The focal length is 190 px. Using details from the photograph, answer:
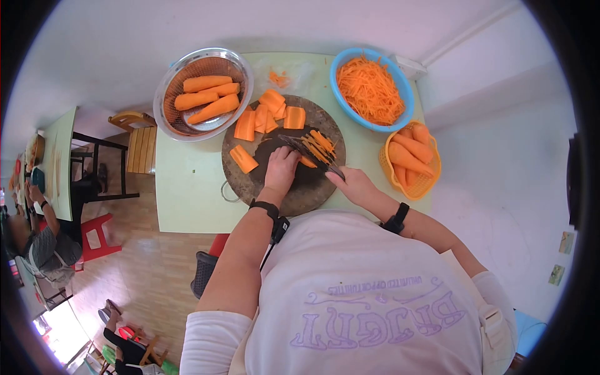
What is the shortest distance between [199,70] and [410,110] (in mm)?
690

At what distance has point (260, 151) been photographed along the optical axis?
50.9 centimetres

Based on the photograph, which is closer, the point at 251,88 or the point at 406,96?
the point at 251,88

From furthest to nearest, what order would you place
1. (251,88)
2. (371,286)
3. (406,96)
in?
1. (406,96)
2. (251,88)
3. (371,286)

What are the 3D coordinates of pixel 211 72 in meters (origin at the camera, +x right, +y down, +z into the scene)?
(-0.255, -0.355, 0.515)

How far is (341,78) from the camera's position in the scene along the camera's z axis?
1.639 feet

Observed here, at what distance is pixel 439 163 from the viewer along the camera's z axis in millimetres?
520

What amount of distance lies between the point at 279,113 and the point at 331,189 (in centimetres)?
25.3

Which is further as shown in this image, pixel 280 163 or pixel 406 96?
pixel 406 96

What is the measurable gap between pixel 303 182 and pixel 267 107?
227 millimetres

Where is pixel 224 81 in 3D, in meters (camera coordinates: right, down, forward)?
(-0.202, -0.311, 0.512)

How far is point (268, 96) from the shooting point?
49.3 cm

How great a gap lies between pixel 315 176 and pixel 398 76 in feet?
1.443

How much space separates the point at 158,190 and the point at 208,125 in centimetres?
26.1

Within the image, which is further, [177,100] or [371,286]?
[177,100]

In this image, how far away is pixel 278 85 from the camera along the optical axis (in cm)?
52.8

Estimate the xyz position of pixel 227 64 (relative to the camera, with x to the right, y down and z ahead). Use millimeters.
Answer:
(-189, -355, 477)

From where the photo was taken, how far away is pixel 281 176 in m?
0.455

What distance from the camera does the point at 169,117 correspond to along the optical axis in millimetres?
462

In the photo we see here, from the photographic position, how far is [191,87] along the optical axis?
0.481m

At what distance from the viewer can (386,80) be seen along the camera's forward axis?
0.480 meters

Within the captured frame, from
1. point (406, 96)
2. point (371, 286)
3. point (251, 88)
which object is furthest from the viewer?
point (406, 96)

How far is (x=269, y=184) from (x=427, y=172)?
1.676ft
